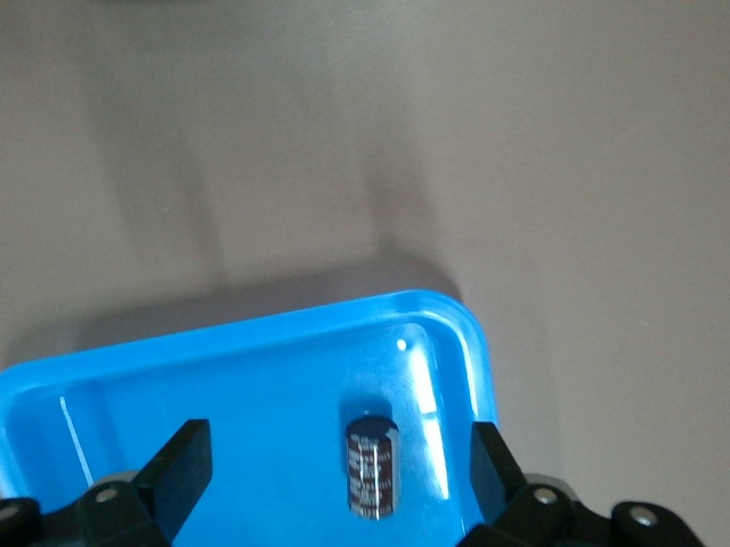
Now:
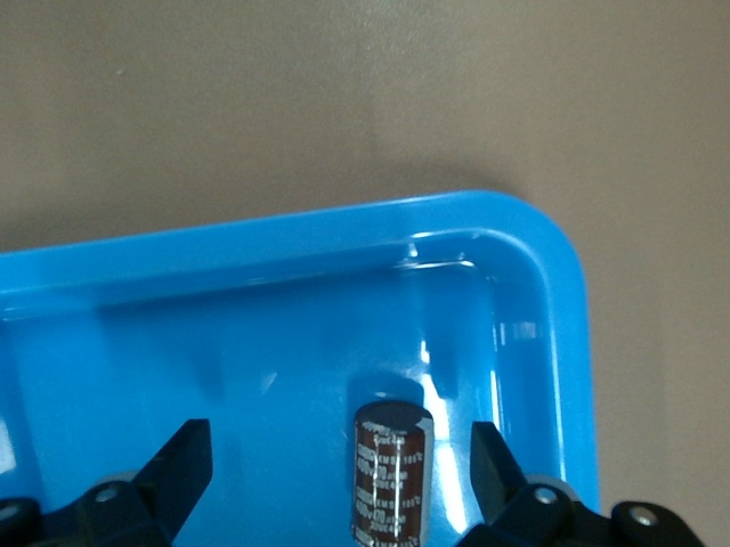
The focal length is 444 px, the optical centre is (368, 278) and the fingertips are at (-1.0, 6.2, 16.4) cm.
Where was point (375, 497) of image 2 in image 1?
[362, 482]
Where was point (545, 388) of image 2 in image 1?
[467, 408]
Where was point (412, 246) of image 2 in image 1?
[375, 323]
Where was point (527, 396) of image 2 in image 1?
[458, 411]
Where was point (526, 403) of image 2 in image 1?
[458, 416]
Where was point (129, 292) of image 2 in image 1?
[174, 364]
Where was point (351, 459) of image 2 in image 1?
[345, 456]
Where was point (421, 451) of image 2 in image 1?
[389, 452]
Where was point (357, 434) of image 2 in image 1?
[348, 442]
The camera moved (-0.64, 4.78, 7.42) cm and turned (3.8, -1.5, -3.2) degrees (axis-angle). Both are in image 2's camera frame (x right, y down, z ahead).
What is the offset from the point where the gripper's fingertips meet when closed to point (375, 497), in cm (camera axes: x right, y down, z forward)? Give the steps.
In image 1: (362, 482)
Lens distortion: small
With the camera's turn undone = (362, 482) rotated by (-3.8, 1.5, 3.2) degrees = (361, 518)
Shift in y = 518 − 497 = 21 px
Pixels from centre = 518 − 278 = 240 px
Depth = (focal length × move down − pixels from centre × move ahead) ÷ shift = (444 × 4.78 − 240 × 7.42) ÷ 21 = (2122.32 − 1780.8) ÷ 21 = 341.52 ÷ 21 = 16.3 cm
Right of the camera = (x − centre x) × depth ÷ focal length = (375 − 368) × 16.3 ÷ 444 = 0.3 cm
Down from the camera = (y − centre y) × depth ÷ focal length = (497 − 278) × 16.3 ÷ 444 = 8.0 cm
Offset = (right, down, depth) − fingertips = (0.3, 8.0, 16.3) − (-1.0, 6.2, 16.4) = (1.3, 1.8, -0.1) cm
Between the fingers? no
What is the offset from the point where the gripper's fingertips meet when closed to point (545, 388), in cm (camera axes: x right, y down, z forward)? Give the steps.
In image 1: (467, 408)
Lens distortion: small
With the camera's turn undone = (467, 408) rotated by (-3.8, 1.5, 3.2) degrees = (473, 447)
Shift in x = 473 − 545 = -72 px
Pixels from centre = 473 − 368 = 105 px
Depth = (focal length × move right − pixels from centre × move ahead) ÷ shift = (444 × (-0.64) − 105 × 7.42) ÷ (-72) = (-284.16 − 779.1) ÷ (-72) = -1063.26 ÷ (-72) = 14.8 cm
Right of the camera = (x − centre x) × depth ÷ focal length = (545 − 368) × 14.8 ÷ 444 = 5.9 cm
Down from the camera = (y − centre y) × depth ÷ focal length = (388 − 278) × 14.8 ÷ 444 = 3.7 cm
Offset = (right, down, depth) − fingertips = (5.9, 3.7, 14.8) − (-1.0, 6.2, 16.4) = (6.9, -2.5, -1.6) cm
Between the fingers? no
